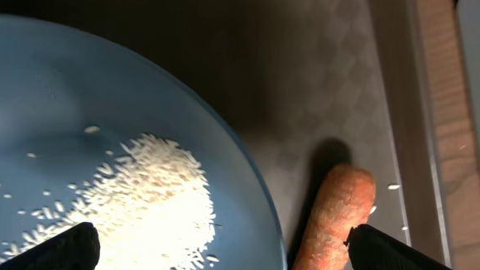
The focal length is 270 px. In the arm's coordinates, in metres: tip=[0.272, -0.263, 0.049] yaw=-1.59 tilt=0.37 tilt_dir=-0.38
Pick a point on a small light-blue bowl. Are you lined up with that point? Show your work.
Small light-blue bowl: pixel (51, 81)
Where the gripper would land: (208, 195)
Gap right in the picture: about -0.074 m
Gap up in the picture: about 0.059 m
Picture right, in the arm's axes = (cos(yaw), sin(yaw)) = (cos(-1.59), sin(-1.59)) = (-0.019, -1.000)
Picture up, in the arm's axes = (-sin(yaw), cos(yaw)) = (1.000, -0.019)
Move = gap right * picture right + gap up * picture up = -0.074 * (-0.019, -1.000) + 0.059 * (1.000, -0.019) = (0.060, 0.073) m
Goal = tip + move = (0.272, -0.263) + (0.060, 0.073) = (0.332, -0.190) m
Length of the move = sqrt(0.060^2 + 0.073^2) = 0.094 m
Lined up (within 0.02 m)? 0.094 >= 0.02, so no
